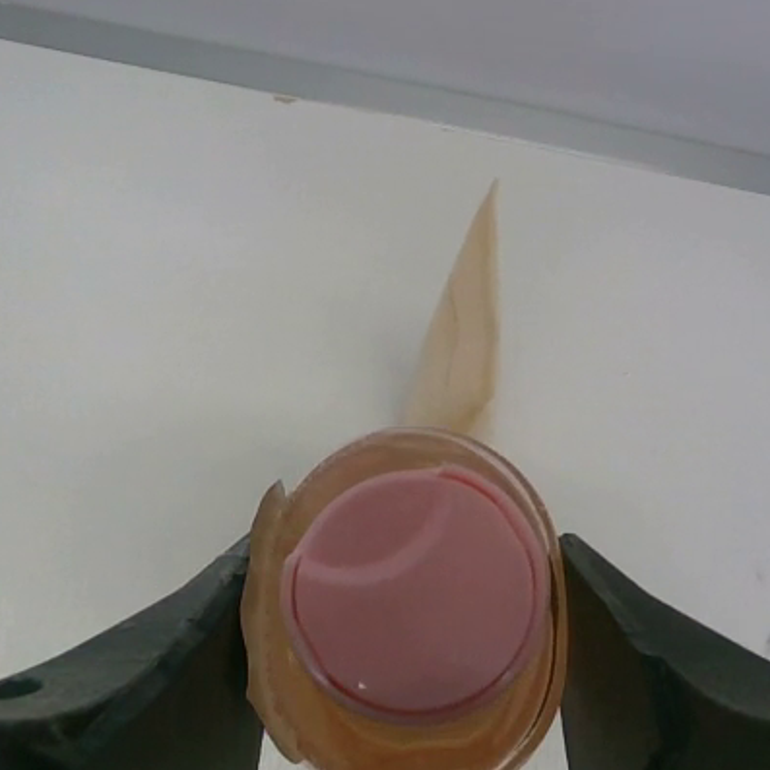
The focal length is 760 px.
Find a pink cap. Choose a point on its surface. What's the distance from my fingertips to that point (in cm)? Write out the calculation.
Where the fingertips would meet: pixel (416, 550), depth ≈ 14.9 cm
Pink cap: pixel (417, 577), depth ≈ 9.5 cm
Ahead = object depth − fingertip depth = 9.5 − 14.9 = -5.4 cm
Right of the fingertips ≈ 0.1 cm
Down from the fingertips ≈ -0.3 cm
Total distance = √(ahead² + right² + down²) = √((-5.4)² + 0.1² + (-0.3)²) = 5.4 cm
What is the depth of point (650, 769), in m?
0.083
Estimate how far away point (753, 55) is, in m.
0.314
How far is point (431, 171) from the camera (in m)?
0.331
